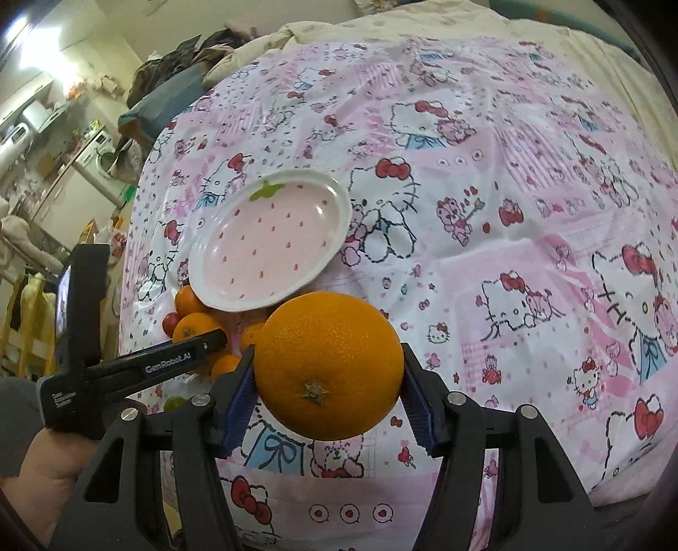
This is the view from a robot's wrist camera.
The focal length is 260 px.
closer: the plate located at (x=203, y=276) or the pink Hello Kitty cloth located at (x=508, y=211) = The pink Hello Kitty cloth.
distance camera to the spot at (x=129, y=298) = 37.9 centimeters.
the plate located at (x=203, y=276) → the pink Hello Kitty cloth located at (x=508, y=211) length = 33.2 centimeters.
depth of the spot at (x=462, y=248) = 21.4 centimeters.
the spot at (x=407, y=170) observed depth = 25.8 centimeters.
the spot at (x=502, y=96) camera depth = 25.7 centimeters.
